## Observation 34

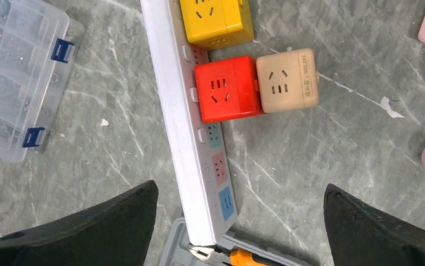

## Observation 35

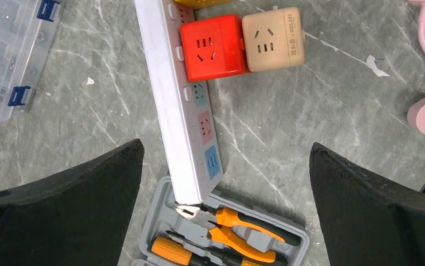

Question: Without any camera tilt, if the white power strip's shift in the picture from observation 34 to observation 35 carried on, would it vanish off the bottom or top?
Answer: Top

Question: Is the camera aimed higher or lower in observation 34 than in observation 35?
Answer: Higher

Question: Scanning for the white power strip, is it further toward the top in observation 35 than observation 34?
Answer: Yes

